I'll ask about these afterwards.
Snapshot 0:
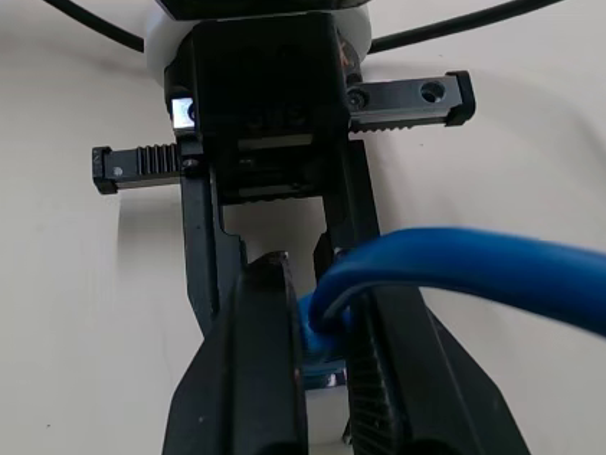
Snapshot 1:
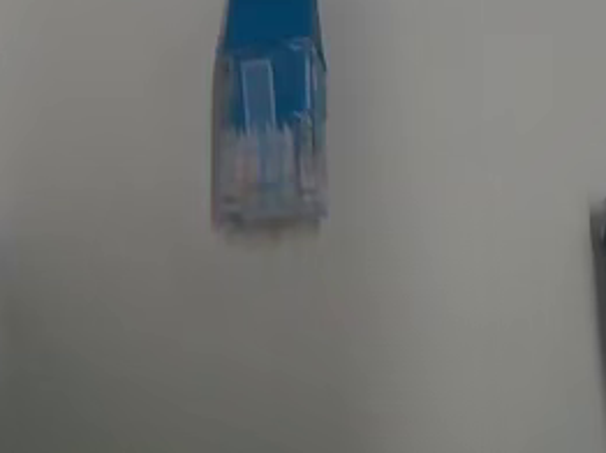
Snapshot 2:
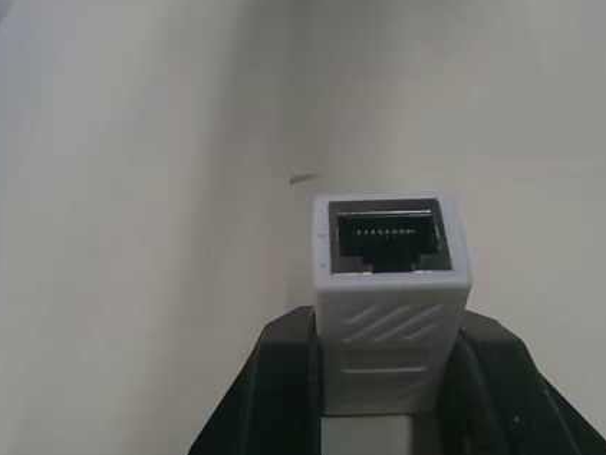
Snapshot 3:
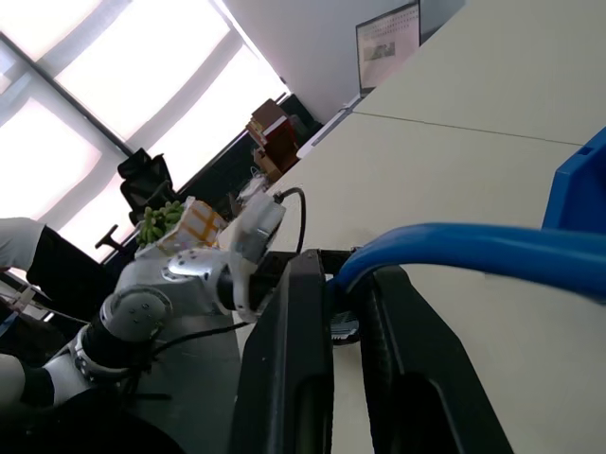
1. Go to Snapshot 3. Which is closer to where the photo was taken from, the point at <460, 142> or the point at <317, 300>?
It's the point at <317, 300>.
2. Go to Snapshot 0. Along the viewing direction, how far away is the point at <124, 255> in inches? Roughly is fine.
The camera is 7 inches from the point at <124, 255>.
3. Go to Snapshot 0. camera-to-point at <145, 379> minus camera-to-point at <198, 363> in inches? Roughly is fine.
4 inches more distance.
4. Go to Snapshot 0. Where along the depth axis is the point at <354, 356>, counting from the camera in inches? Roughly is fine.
Roughly 3 inches from the viewpoint.
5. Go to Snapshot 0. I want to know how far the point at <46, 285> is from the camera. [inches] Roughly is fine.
Around 7 inches.
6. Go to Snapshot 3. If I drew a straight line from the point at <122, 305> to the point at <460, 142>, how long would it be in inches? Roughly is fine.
Around 17 inches.
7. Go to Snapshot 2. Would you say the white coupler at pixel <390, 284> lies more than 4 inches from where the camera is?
no
